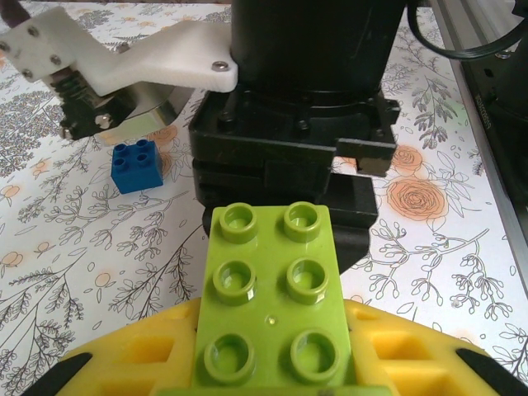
Suppose a toss meant for the blue brick @ (136,162) hit the green block @ (274,329) instead. Did it go wide to the right or left of the target, as seen by the camera?
right
Reading this image like a line of Arabic text, which would you reach first, the blue brick @ (136,162) or the green block @ (274,329)?
the green block
